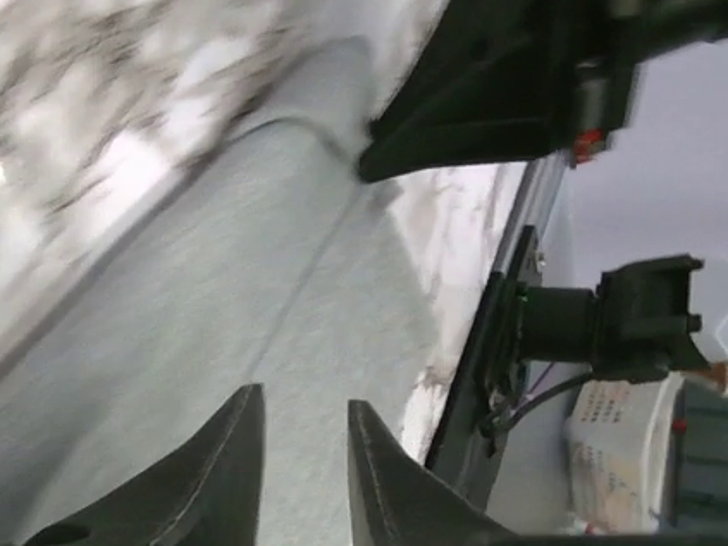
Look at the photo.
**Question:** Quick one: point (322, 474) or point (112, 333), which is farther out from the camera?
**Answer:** point (322, 474)

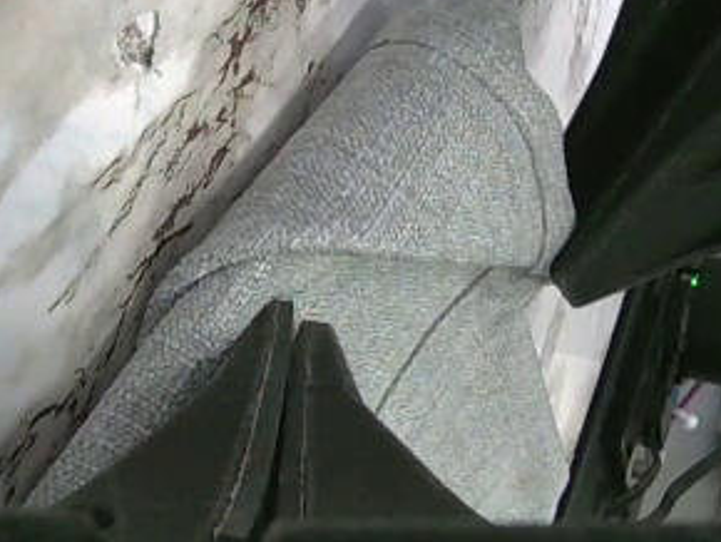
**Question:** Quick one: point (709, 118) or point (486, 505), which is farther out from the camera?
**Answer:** point (486, 505)

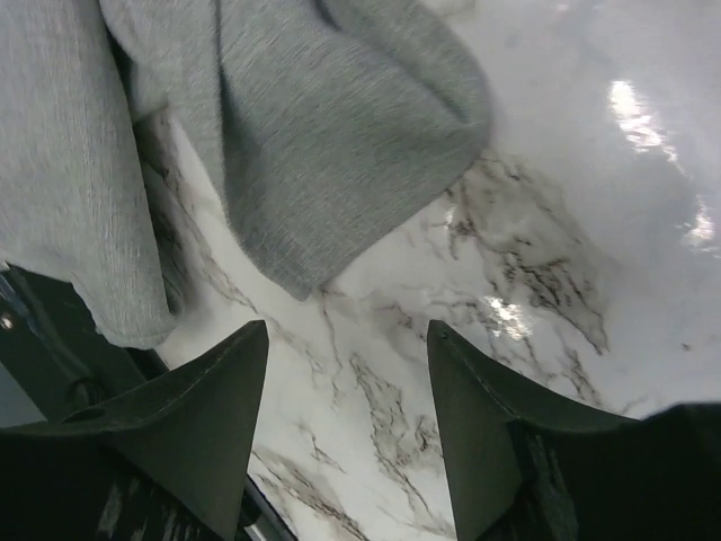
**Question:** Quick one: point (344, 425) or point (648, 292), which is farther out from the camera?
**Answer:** point (344, 425)

